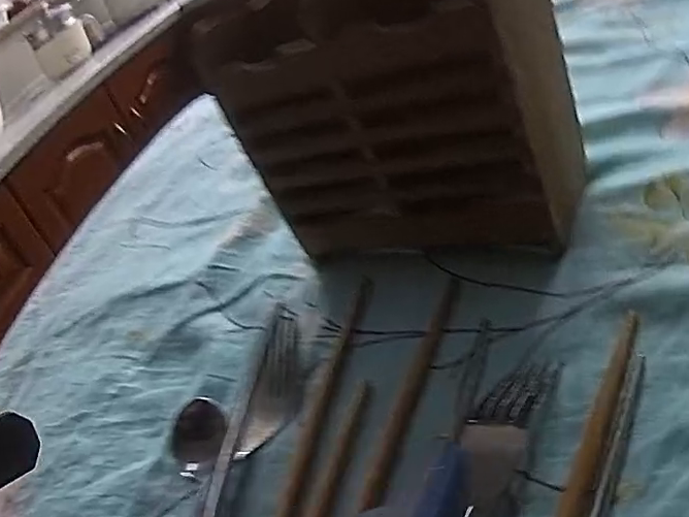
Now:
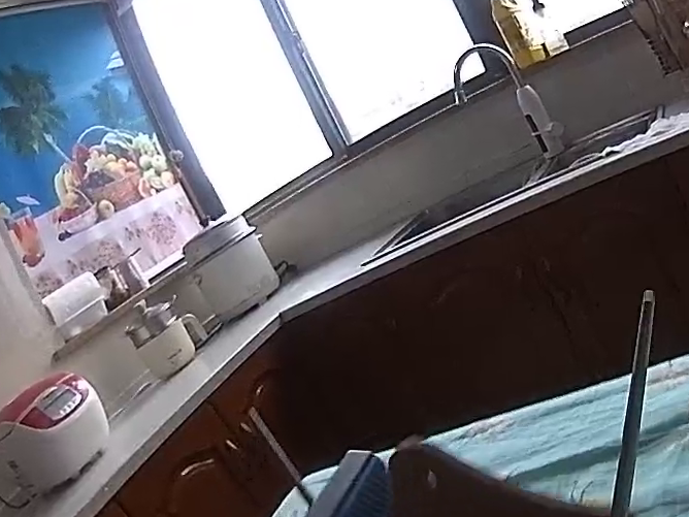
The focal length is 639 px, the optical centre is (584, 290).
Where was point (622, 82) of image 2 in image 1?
out of view
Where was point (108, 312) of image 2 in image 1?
[9, 20]
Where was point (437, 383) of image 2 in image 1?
hidden
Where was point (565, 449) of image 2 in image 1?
hidden
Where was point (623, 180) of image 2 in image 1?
out of view
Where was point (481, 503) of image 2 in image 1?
out of view
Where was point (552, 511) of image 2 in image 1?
out of view
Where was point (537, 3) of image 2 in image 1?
out of view
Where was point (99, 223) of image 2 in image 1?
out of view
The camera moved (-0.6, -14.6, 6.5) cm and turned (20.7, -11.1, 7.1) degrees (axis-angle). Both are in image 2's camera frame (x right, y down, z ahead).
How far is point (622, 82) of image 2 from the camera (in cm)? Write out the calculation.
Match in image 1: out of view, so can't triangulate
Depth by eye ≈ 174.5 cm
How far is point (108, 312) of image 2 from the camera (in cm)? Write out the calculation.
Match in image 1: (9, 20)
Lens distortion: too large to triangulate
Depth by eye ≈ 154.1 cm
